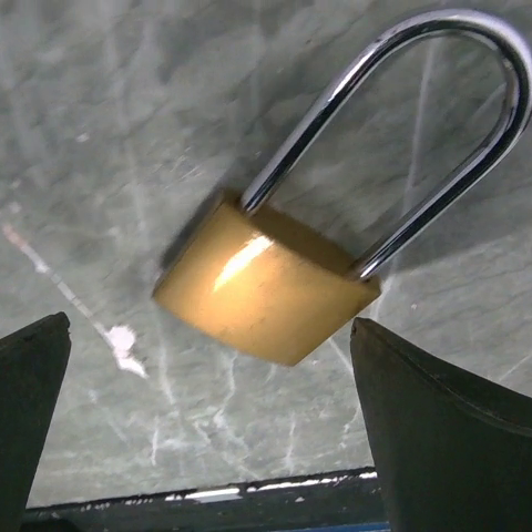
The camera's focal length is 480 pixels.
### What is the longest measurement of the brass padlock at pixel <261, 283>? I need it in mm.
About 111mm

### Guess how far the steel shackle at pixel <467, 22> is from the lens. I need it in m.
About 0.105m

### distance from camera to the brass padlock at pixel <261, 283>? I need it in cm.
About 14.0cm

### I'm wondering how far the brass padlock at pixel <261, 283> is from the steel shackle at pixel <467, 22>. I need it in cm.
About 8.1cm

